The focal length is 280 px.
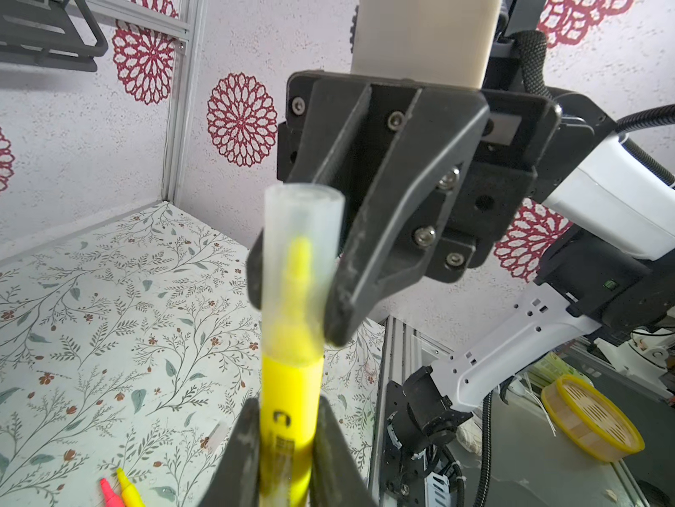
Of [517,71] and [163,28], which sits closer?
[517,71]

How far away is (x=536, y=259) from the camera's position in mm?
698

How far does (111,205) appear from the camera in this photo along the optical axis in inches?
25.01

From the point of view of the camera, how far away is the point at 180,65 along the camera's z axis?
643 millimetres

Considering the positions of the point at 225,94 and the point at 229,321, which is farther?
the point at 225,94

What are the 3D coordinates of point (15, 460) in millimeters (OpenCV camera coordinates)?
(-366, 223, 266)

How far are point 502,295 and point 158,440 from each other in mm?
747

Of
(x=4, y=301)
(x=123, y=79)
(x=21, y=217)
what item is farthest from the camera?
(x=123, y=79)

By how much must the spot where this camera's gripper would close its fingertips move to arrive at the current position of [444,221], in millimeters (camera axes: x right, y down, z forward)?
(54, -61, 17)

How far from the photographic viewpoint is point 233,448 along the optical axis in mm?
61

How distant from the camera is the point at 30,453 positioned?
276mm

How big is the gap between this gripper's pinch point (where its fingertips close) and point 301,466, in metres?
0.023

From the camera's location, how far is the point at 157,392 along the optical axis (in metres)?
0.393

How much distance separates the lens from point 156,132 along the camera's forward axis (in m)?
0.674

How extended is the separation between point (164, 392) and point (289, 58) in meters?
0.664

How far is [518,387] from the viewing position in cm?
81.5

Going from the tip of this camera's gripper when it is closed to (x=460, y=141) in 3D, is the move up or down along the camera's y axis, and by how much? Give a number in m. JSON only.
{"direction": "up", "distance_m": 0.081}

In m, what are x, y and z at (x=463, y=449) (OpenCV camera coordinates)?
(0.226, 0.341, 0.580)

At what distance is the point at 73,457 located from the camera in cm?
29.4

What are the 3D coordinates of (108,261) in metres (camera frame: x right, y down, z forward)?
(-0.477, 0.016, 0.519)

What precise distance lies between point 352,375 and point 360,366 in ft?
0.114

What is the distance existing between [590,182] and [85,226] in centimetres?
83.8

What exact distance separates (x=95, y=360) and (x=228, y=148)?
1.818 feet

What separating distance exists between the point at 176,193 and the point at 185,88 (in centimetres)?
28.4

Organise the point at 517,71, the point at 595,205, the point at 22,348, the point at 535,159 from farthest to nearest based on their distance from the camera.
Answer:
1. the point at 22,348
2. the point at 595,205
3. the point at 517,71
4. the point at 535,159

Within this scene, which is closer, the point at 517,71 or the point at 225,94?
the point at 517,71

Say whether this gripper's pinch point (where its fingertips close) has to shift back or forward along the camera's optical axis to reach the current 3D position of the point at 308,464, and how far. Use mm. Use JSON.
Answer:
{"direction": "back", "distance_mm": 20}
